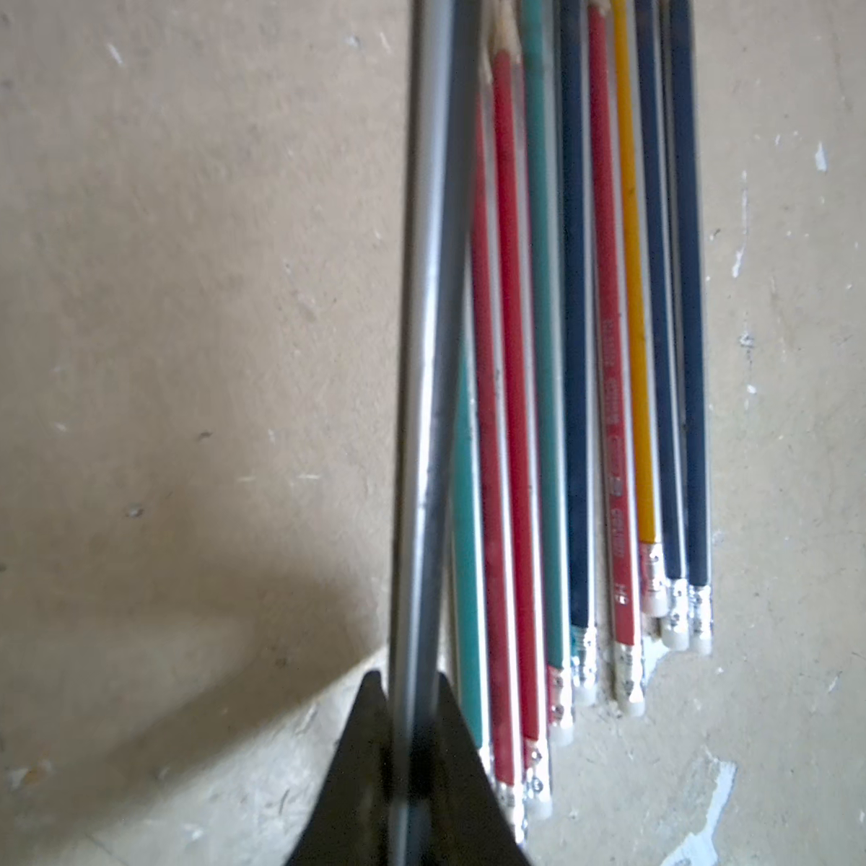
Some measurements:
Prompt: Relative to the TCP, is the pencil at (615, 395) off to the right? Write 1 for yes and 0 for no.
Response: 1

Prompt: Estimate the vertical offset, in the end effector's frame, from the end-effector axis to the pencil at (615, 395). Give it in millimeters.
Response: Up by 38 mm

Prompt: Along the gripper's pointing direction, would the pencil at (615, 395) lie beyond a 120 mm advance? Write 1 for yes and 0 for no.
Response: 0

